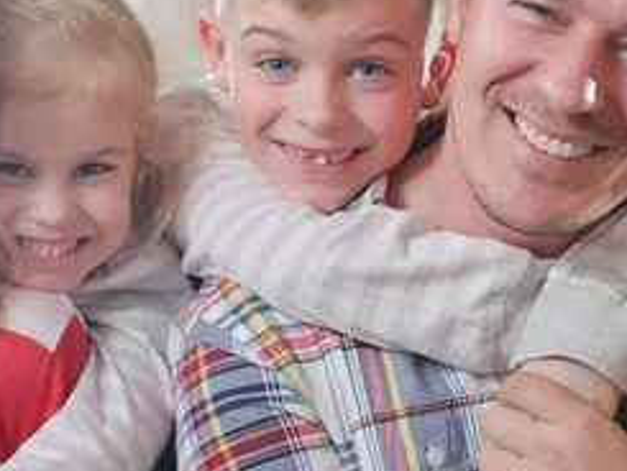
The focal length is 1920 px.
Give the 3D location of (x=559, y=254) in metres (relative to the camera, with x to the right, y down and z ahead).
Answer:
(0.19, 0.02, 1.53)

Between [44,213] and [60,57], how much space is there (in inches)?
4.6

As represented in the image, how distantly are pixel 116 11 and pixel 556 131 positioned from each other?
34 cm

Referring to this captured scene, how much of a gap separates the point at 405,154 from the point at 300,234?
194 mm

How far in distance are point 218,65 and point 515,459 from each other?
494mm

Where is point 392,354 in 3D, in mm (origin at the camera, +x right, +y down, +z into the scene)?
(60, 90, 1450)

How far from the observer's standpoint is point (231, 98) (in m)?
1.60

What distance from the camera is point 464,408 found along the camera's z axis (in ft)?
4.74

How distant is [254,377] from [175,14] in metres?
2.18

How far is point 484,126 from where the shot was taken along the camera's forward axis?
57.7 inches

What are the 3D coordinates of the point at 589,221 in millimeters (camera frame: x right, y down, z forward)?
(210, -11, 1472)

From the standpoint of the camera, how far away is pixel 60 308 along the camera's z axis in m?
1.45

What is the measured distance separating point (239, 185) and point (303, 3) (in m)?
0.15

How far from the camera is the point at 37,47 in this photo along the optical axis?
4.66 ft

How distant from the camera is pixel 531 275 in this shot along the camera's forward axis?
144cm

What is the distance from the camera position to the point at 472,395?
1448 millimetres

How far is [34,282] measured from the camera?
4.77 feet

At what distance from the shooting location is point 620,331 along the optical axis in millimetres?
1380
